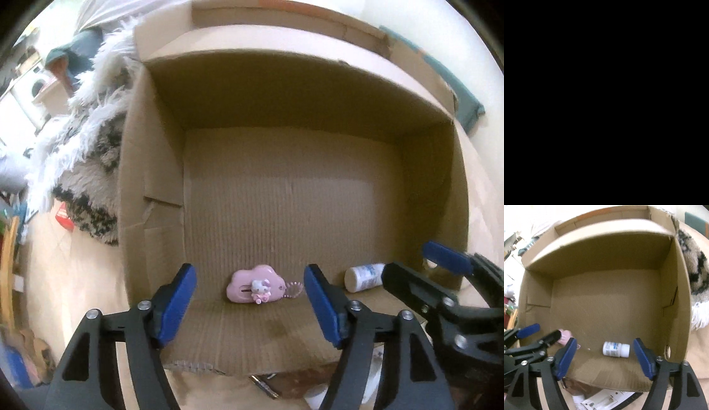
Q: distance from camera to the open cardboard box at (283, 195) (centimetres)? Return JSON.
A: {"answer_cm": 17.1}
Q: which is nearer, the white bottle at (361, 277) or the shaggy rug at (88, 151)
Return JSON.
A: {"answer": "shaggy rug"}
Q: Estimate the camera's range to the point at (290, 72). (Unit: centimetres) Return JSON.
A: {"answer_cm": 9.0}
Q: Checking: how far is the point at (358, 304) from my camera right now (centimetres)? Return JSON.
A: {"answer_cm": 7.1}
